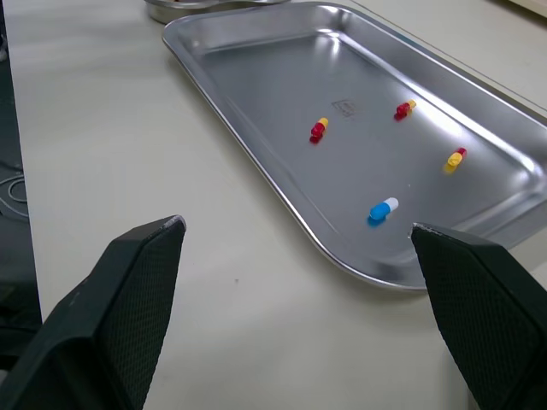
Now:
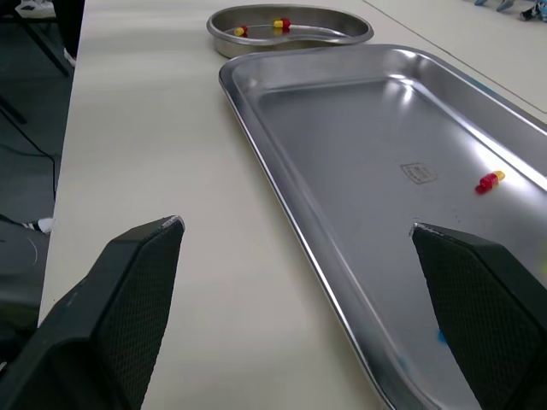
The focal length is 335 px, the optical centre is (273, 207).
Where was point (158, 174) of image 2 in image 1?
[122, 130]
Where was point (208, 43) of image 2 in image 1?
[142, 10]
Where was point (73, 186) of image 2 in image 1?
[43, 147]
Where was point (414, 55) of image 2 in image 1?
[337, 9]
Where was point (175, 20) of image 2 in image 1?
out of view
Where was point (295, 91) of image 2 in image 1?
[235, 50]
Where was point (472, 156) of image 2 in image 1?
[389, 90]
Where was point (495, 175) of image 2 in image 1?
[408, 104]
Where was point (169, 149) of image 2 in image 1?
[127, 108]
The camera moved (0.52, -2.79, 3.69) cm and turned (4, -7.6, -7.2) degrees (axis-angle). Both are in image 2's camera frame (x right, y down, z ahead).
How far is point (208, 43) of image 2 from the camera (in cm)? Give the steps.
In image 1: (142, 10)
Lens distortion: small
Corrected for the turn = (142, 10) rotated by (-4, 7.6, 7.2) degrees = (217, 36)
Parallax in x = 217 − 208 = 9 px, too small to triangulate
Depth ≈ 35.7 cm
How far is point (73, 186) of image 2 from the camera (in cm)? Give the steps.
In image 1: (43, 147)
Lens distortion: small
Corrected for the turn = (43, 147) rotated by (-4, 7.6, 7.2) degrees = (112, 151)
Parallax in x = 112 − 73 = 39 px
Pixels from centre = 112 − 273 = -161 px
Depth = (focal length × move right − pixels from centre × move ahead) ÷ parallax = (335 × 0.52 − (-161) × 3.69) ÷ 39 = (174.2 − (-594.09)) ÷ 39 = 768.29 ÷ 39 = 19.7 cm
